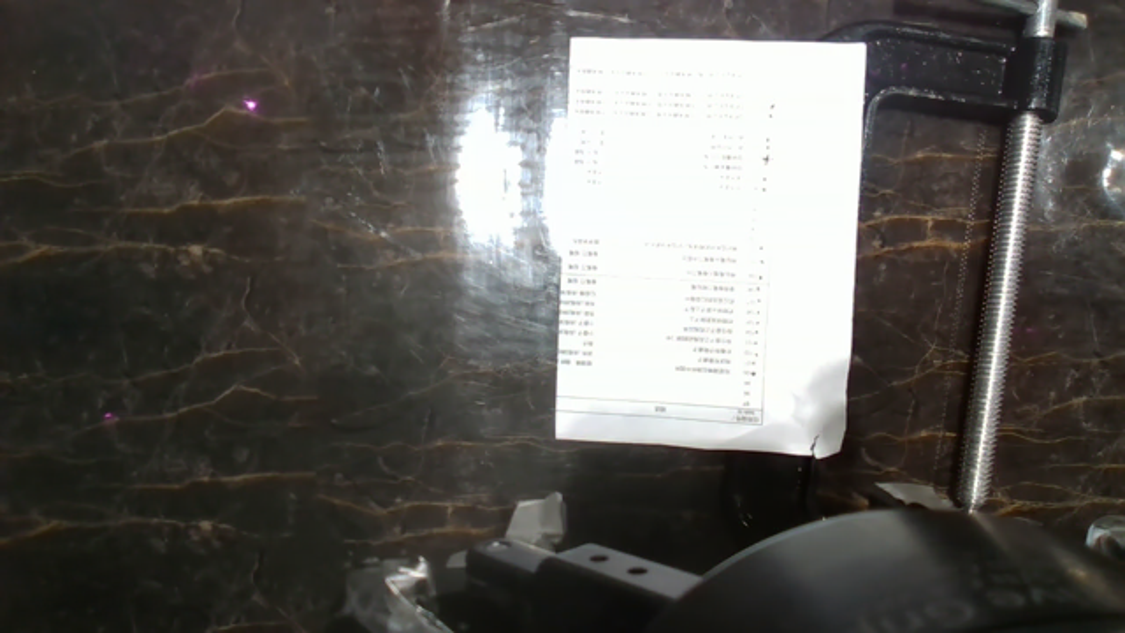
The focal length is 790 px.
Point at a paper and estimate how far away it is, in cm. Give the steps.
Position in the image: (705, 236)
Edge pixels: (692, 445), (715, 41)
Size in the image = sqrt((715 - 692)^2 + (445 - 41)^2) = 405 px
Physical size: about 21.0 cm
Distance = focal length * physical size / size in the image = 790 * 21.0 / 405 = 41.0 cm
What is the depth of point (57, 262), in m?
0.42
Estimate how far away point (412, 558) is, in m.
0.43
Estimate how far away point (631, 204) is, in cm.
41.7
